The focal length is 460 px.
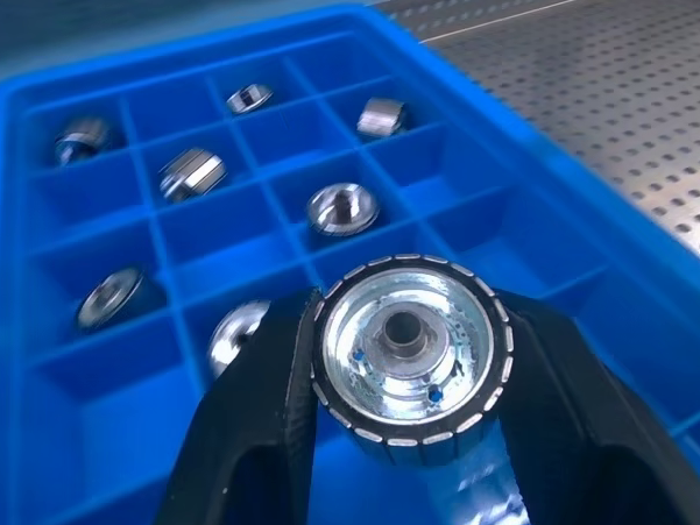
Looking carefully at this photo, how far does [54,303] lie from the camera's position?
0.615 ft

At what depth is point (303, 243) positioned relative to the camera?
0.726 ft

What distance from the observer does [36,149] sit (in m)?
0.240

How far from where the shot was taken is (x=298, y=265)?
187mm

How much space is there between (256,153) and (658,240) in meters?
0.204

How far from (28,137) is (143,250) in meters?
0.098

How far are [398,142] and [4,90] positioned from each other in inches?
8.62

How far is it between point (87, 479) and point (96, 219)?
14.1cm

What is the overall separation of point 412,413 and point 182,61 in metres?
0.278

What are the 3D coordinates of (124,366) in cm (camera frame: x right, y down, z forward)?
(-8.7, 4.0, 17.5)

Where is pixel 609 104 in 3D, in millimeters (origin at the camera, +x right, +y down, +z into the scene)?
(188, -115, 328)

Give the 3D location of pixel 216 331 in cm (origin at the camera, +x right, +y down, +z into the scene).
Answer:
(-5.1, 2.6, 17.5)

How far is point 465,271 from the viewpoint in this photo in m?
0.090

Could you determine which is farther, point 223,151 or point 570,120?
point 570,120

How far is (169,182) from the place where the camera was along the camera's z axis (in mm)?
231

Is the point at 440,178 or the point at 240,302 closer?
the point at 240,302

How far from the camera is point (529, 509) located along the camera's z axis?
7.6cm

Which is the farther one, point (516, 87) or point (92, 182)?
point (516, 87)

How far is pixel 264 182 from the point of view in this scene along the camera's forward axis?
0.221m

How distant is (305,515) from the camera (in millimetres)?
73

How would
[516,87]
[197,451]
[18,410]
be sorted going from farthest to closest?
[516,87]
[18,410]
[197,451]

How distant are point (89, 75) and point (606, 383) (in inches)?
11.89

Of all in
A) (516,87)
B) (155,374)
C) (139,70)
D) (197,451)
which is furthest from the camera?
(516,87)
